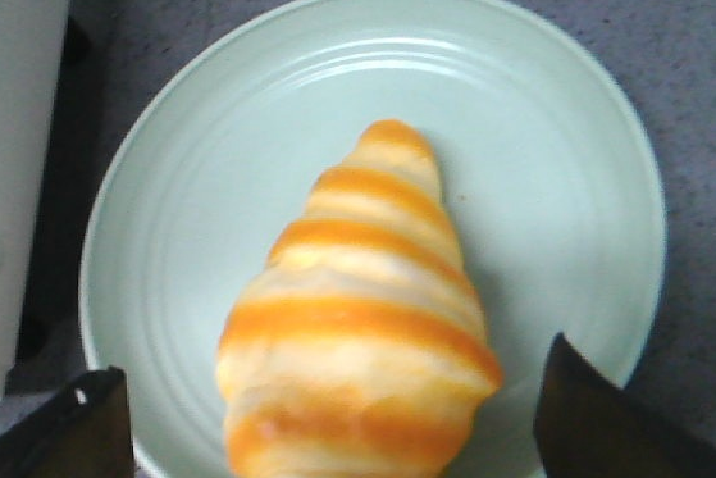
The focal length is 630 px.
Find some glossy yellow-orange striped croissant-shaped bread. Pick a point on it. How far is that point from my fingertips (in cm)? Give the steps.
Where the fingertips would meet: at (333, 412), depth ≈ 11.7 cm
Glossy yellow-orange striped croissant-shaped bread: at (354, 356), depth ≈ 16.1 cm
Ahead = object depth − fingertip depth = 16.1 − 11.7 = 4.4 cm
Right of the fingertips ≈ 0.6 cm
Down from the fingertips ≈ -0.2 cm
Distance = √(ahead² + right² + down²) = √(4.4² + 0.6² + (-0.2)²) = 4.4 cm
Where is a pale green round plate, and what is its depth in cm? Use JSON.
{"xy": [553, 126], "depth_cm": 22.4}
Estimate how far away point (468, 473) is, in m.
0.186
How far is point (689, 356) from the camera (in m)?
0.201
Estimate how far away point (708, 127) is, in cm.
22.4
